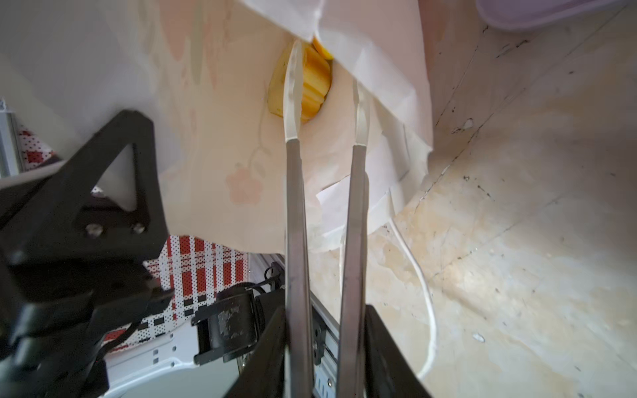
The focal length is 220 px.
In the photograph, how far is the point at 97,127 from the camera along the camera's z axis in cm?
11.7

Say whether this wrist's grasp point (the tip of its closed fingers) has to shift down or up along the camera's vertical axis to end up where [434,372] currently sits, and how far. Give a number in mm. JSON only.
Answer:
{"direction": "down", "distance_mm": 92}

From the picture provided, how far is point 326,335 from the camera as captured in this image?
328mm

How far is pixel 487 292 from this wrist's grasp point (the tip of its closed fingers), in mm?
129

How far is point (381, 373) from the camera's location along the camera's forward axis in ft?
0.217

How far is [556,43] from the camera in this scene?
119 mm

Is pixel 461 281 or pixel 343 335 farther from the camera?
pixel 461 281

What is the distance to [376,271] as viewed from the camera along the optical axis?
23.9 centimetres

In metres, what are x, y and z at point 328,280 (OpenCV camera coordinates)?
(0.008, 0.114, 0.316)

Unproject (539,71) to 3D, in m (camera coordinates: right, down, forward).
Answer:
(0.122, -0.065, 0.125)

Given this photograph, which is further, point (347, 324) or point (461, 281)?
point (461, 281)

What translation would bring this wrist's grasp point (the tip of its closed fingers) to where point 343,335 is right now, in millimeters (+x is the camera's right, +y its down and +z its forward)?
(8, -5, -17)

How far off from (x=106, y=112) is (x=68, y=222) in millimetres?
55

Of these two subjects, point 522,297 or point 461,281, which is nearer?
point 522,297

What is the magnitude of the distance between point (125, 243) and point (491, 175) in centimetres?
23.4

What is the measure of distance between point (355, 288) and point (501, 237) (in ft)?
0.398

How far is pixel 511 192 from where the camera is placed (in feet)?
0.457

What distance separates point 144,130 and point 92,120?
0.021 meters

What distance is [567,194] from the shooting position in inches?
4.69

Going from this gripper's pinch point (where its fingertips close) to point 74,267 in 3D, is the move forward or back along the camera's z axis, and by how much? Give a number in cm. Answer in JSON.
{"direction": "forward", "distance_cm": 2.1}

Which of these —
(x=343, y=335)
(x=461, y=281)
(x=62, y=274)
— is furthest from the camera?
(x=461, y=281)

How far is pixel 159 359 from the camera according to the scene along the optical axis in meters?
0.312

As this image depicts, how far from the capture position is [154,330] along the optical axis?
58.0 cm

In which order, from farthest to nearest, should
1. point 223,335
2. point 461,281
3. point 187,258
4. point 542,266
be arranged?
point 187,258 > point 223,335 > point 461,281 > point 542,266

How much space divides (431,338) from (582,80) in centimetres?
19.0

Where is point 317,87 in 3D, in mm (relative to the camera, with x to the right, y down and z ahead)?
(-6, -101, 224)

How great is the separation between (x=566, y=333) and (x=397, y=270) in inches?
4.41
